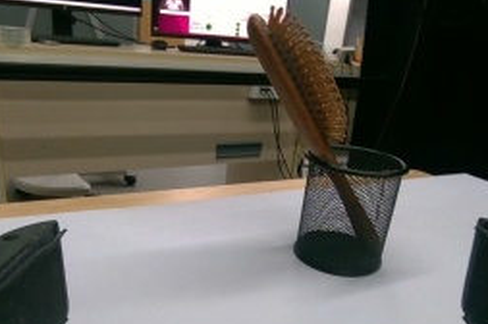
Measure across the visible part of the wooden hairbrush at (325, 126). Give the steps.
Actual span ≈ 4.3 cm
Edge pixels: (301, 140), (345, 117)
Apparent span = √((345 − 301)² + (140 − 117)²) = 50 px
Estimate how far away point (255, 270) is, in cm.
36.9
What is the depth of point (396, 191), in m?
0.353
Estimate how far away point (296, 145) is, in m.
1.822
